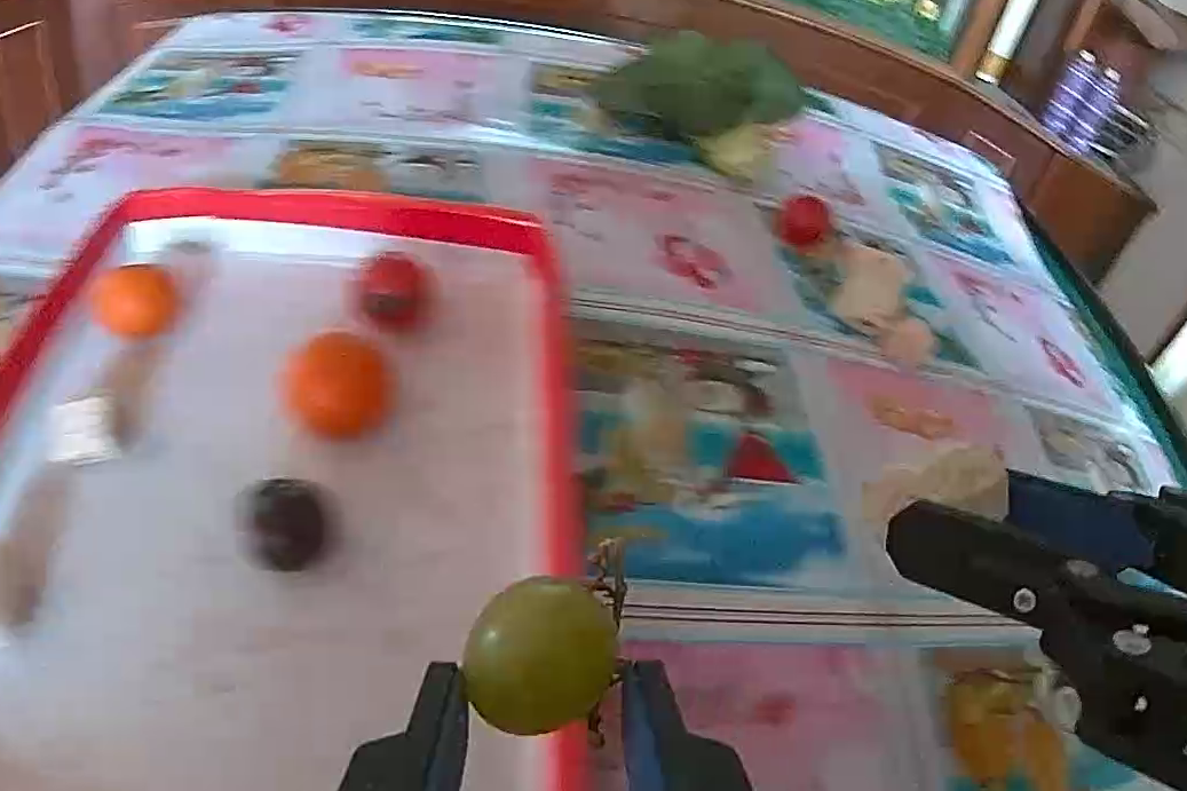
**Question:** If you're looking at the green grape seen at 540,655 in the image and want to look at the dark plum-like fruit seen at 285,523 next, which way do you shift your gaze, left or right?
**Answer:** left

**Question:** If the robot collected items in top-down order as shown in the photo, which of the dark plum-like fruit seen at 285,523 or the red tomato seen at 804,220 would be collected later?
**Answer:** the dark plum-like fruit

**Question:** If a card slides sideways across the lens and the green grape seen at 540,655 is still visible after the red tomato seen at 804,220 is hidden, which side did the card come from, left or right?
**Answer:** right

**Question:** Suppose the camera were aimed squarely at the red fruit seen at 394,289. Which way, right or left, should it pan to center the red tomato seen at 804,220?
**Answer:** right

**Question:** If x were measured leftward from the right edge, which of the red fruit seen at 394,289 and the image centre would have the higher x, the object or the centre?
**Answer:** the object

